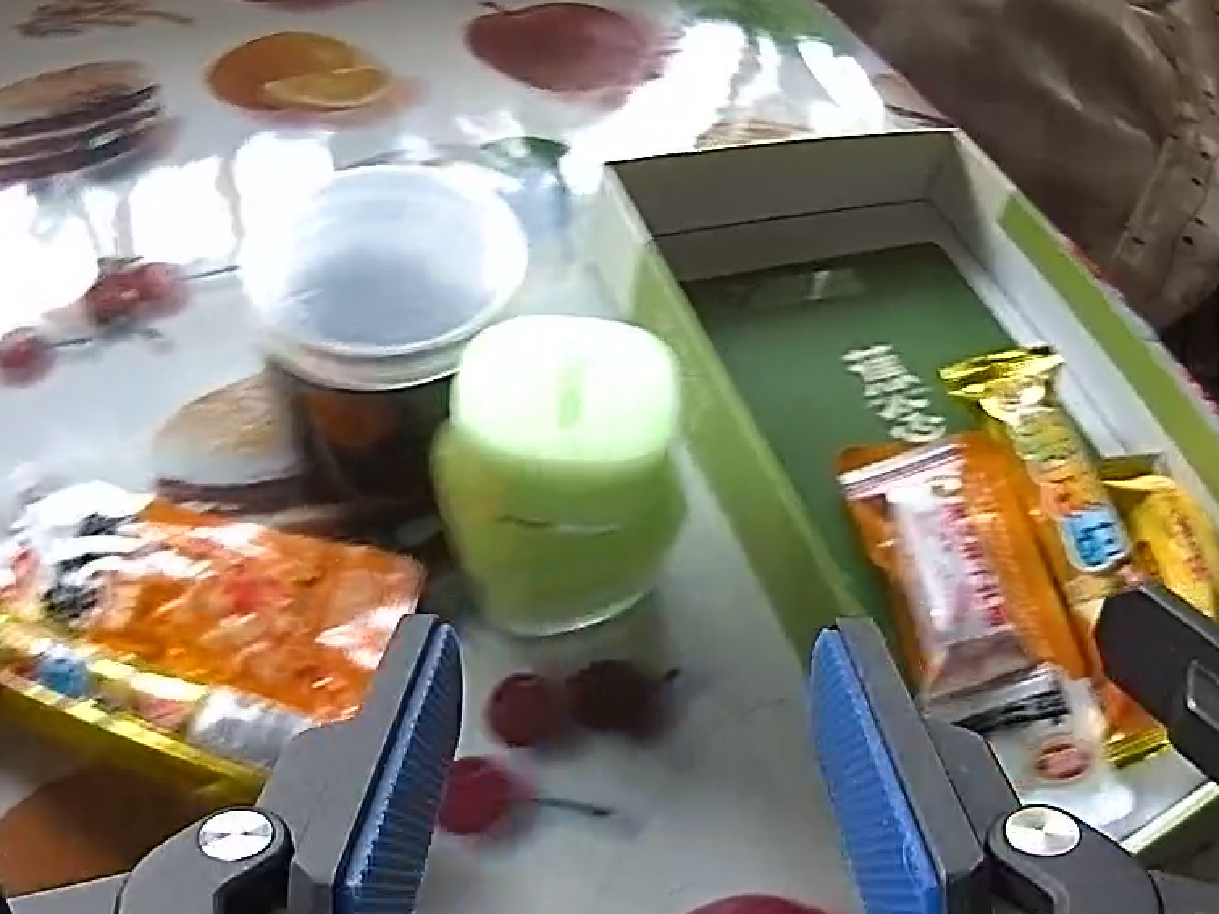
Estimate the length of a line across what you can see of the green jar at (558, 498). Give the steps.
Real size ~ 7.5 cm
Opposite edges: (553, 314), (563, 634)
Size in the image = sqrt((563 - 553)**2 + (634 - 314)**2) = 320 px
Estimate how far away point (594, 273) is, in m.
0.323
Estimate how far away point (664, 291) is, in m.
0.276
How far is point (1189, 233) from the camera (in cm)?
61.3
